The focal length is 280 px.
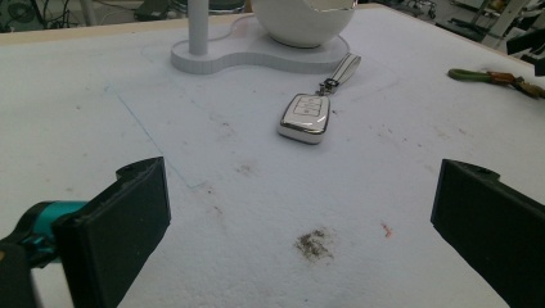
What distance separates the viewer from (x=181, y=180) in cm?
18.8

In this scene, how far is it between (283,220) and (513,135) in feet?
1.005

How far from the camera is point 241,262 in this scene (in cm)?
15.3

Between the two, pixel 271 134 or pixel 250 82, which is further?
pixel 250 82

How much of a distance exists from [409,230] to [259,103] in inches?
6.70

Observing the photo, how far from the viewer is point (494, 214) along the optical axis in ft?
0.239

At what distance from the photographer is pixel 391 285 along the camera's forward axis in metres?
0.157

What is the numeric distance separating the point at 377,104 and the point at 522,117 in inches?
8.06

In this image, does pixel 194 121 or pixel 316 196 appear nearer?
pixel 316 196

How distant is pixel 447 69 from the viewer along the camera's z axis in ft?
1.440

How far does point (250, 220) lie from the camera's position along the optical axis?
6.85 inches

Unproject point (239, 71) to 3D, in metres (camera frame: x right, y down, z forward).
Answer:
(-0.036, -0.093, 0.317)

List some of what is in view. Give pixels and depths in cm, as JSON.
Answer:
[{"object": "fob", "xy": [306, 116], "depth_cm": 24.2}]

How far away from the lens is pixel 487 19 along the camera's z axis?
9.125ft

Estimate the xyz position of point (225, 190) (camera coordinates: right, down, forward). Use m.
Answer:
(-0.031, 0.025, 0.188)

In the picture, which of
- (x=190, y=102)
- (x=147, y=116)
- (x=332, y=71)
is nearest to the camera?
(x=147, y=116)

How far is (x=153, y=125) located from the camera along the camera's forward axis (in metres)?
0.225
